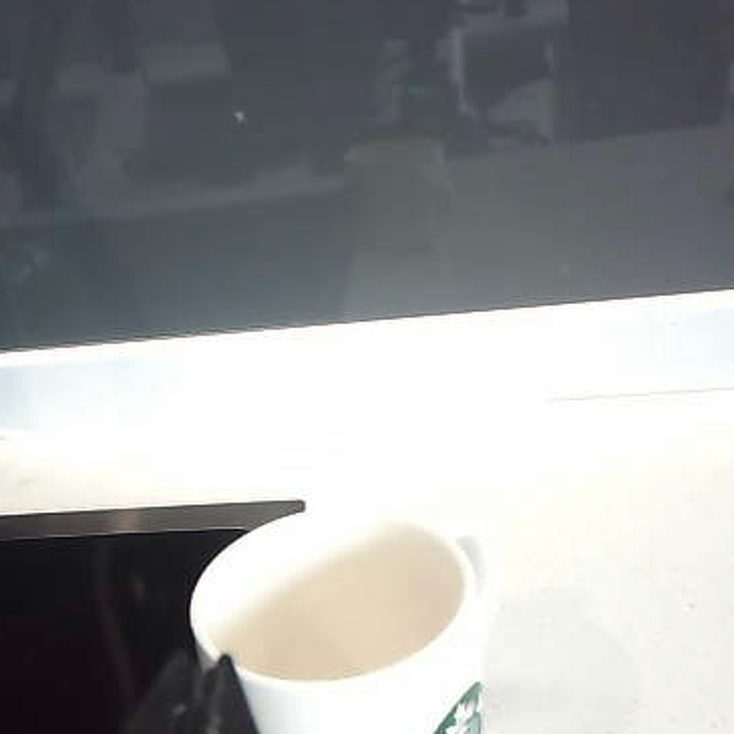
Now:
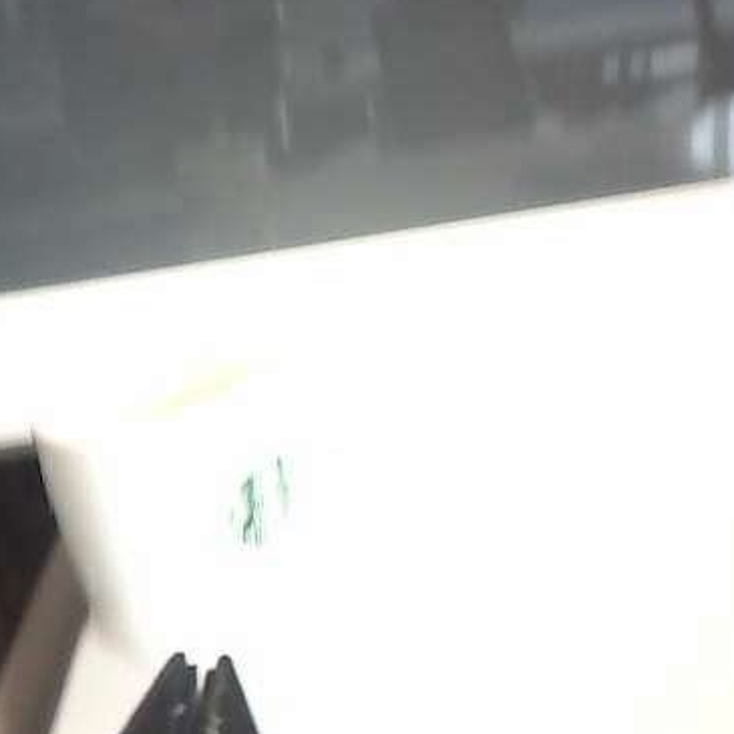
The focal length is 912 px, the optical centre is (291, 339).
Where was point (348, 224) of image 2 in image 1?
[541, 285]
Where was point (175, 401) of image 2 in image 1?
[352, 573]
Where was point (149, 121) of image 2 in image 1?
[328, 164]
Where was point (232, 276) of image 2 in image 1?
[405, 335]
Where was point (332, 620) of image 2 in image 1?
out of view
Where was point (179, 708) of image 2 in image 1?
on the gripper
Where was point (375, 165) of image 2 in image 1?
[579, 223]
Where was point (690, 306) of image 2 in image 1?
out of view
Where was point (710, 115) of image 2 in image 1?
out of view
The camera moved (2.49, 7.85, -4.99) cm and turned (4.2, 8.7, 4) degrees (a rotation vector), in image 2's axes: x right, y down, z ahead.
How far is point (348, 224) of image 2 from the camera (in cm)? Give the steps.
Same point in image 1: (541, 285)
Lens distortion: small
Without the rotation = (541, 285) rotated by (-4.2, -8.7, -4) degrees = (395, 341)
Disparity in y = 341 − 224 = 117 px
Pixels from centre = 341 − 339 = 2 px
Depth = (focal length × move down − pixels from centre × move ahead) ÷ disparity = (912 × 7.85 − 2 × (-4.99)) ÷ 117 = (7159.2 − (-9.98)) ÷ 117 = 7169.18 ÷ 117 = 61.3 cm
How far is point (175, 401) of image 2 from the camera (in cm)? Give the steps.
Same point in image 1: (352, 573)
Lens distortion: small
Without the rotation = (352, 573) rotated by (-4.2, -8.7, -4) degrees = (232, 646)
Disparity in y = 646 − 401 = 245 px
Pixels from centre = 646 − 339 = 307 px
Depth = (focal length × move down − pixels from centre × move ahead) ÷ disparity = (912 × 7.85 − 307 × (-4.99)) ÷ 245 = (7159.2 − (-1531.93)) ÷ 245 = 8691.13 ÷ 245 = 35.5 cm
